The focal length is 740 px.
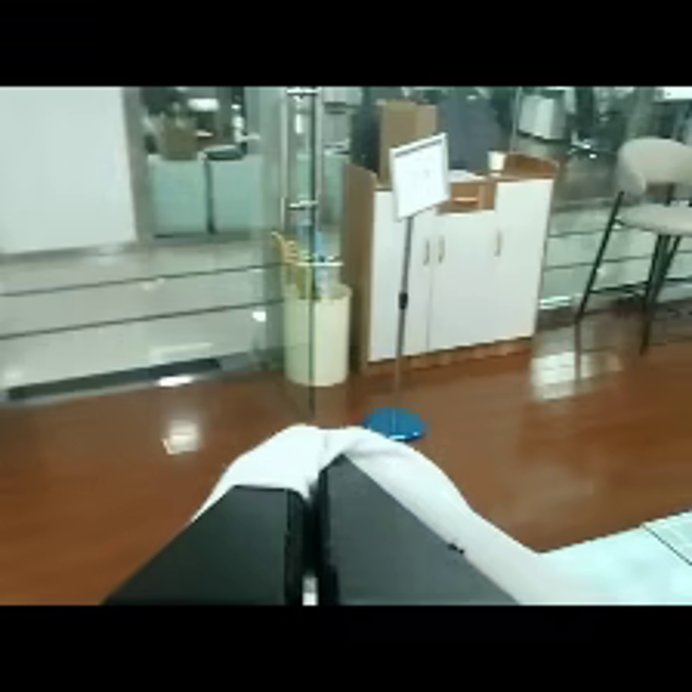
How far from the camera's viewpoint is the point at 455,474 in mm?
1861

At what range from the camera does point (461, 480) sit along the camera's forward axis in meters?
1.835
